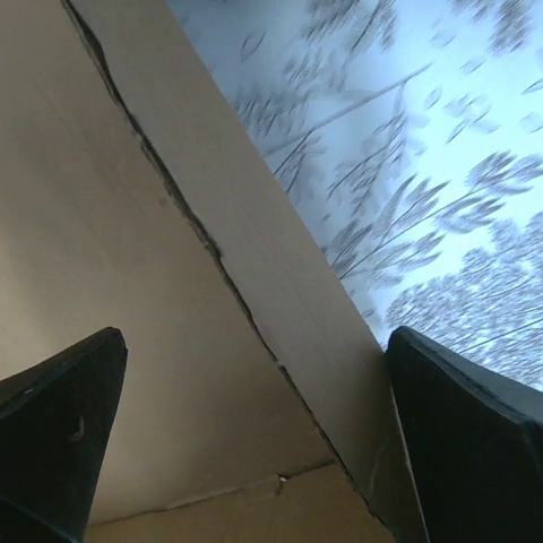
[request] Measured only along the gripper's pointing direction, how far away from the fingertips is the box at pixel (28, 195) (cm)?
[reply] 5.3
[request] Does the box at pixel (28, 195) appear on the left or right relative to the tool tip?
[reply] left
